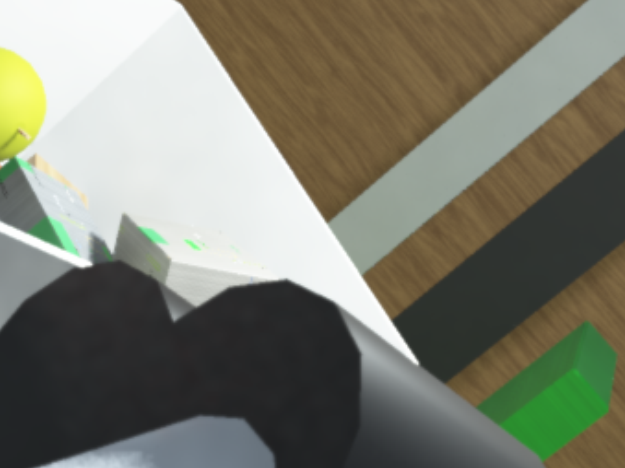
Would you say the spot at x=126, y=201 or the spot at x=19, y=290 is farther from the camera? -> Farther: the spot at x=126, y=201
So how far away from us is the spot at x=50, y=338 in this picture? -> Close to 597 millimeters.
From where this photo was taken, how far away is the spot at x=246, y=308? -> Close to 541 millimeters.
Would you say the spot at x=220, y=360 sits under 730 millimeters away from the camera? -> Yes.
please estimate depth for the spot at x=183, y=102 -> I'd estimate 1211 millimeters.
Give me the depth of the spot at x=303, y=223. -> Estimated at 1132 millimeters.
